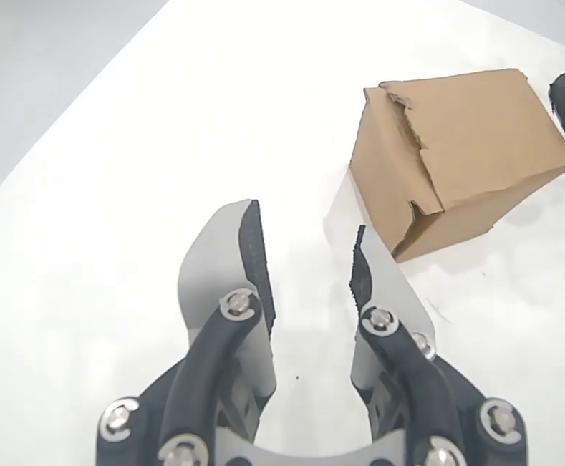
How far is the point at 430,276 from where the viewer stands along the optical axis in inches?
8.69

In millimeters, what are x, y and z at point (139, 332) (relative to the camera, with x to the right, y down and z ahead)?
(-80, 56, 198)

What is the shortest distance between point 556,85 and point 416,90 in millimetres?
81

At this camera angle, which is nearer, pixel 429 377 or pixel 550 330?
pixel 429 377

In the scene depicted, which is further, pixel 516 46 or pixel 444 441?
pixel 516 46

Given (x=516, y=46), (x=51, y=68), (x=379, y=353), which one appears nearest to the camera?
(x=379, y=353)

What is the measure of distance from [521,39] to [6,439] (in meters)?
0.525

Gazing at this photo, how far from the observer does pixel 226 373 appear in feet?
0.245

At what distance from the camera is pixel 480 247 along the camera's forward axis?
9.11 inches

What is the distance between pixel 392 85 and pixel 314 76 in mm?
127

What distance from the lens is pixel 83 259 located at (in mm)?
213

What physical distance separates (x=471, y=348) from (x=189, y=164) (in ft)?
0.730

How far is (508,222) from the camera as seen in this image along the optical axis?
0.241 meters

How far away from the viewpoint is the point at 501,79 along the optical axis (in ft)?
0.580

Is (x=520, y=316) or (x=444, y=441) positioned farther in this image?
(x=520, y=316)

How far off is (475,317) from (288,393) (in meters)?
0.129

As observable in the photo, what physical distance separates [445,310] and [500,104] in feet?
0.414

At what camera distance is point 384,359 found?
79 mm

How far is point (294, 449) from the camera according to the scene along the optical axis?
0.582ft

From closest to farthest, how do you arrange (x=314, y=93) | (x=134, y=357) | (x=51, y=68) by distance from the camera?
(x=134, y=357) → (x=314, y=93) → (x=51, y=68)

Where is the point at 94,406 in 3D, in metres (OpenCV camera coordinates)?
(-0.098, 0.090, 0.181)

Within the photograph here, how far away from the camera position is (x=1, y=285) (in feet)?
0.666

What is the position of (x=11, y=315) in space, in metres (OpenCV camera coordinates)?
(-0.152, 0.046, 0.197)
